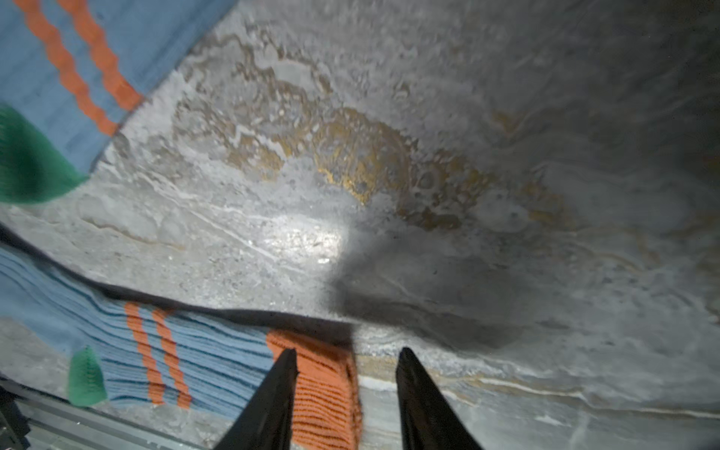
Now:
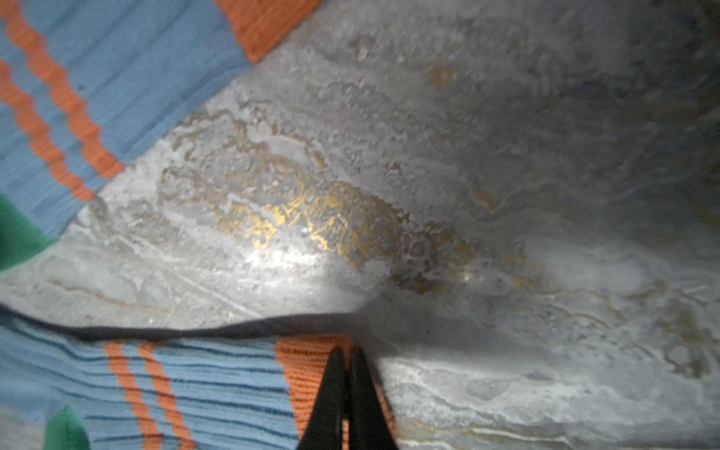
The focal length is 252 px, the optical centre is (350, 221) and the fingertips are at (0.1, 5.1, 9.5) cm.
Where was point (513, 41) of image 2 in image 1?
out of view
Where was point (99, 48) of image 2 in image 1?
out of view
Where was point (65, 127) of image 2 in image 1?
[88, 59]
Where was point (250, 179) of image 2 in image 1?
[257, 109]
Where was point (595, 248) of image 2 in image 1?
[628, 176]
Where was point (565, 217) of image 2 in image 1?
[594, 140]
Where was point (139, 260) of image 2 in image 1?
[159, 197]
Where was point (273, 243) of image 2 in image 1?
[280, 177]
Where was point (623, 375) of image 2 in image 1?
[654, 326]
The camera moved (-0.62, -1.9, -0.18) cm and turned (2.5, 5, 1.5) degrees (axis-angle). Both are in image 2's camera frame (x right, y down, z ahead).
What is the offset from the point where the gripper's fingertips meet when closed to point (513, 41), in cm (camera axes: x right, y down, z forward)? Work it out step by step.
In image 1: out of view, so can't triangulate
Estimated depth ~ 7.1 cm
Right of the camera ~ 4.6 cm
Down from the camera ~ -4.7 cm
Offset = (right, down, depth) - fingertips = (4.6, -4.7, 7.1) - (0.1, 5.1, 9.5) = (4.5, -9.8, -2.4) cm
Is that point where the fingertips would close? no
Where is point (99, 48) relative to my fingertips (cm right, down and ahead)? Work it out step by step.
In image 1: out of view, so can't triangulate
Estimated depth ~ 8.0 cm
Right of the camera ~ -8.0 cm
Down from the camera ~ -5.1 cm
Offset = (right, down, depth) - fingertips = (-8.0, -5.1, 8.0) - (0.1, 5.1, 9.5) = (-8.1, -10.2, -1.5) cm
Is that point where the fingertips would close? no
